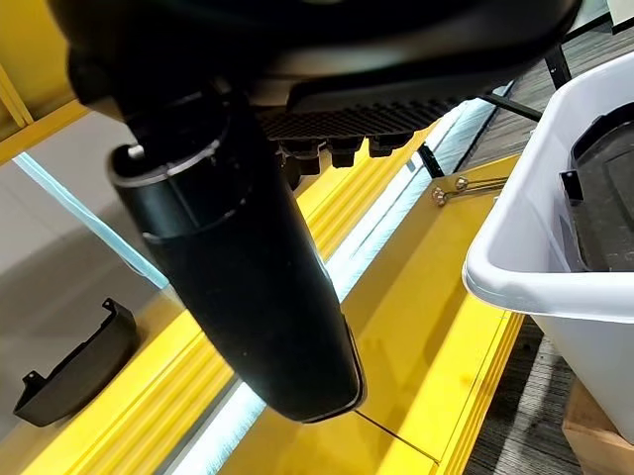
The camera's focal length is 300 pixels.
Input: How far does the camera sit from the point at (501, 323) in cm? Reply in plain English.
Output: The point at (501, 323) sits 52.5 cm from the camera.
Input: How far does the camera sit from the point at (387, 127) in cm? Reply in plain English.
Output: The point at (387, 127) sits 6.9 cm from the camera.
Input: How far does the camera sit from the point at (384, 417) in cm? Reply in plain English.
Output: The point at (384, 417) sits 54.2 cm from the camera.
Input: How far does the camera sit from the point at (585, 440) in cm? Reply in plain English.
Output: The point at (585, 440) sits 36.1 cm from the camera.
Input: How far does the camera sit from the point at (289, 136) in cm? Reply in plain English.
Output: The point at (289, 136) sits 7.5 cm from the camera.
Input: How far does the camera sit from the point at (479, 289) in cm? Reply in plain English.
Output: The point at (479, 289) sits 28.2 cm from the camera.
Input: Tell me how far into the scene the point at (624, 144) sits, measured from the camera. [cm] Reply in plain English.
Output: The point at (624, 144) sits 34.9 cm from the camera.
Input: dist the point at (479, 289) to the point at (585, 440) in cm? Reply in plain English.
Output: The segment joining the point at (479, 289) and the point at (585, 440) has a length of 27.7 cm.
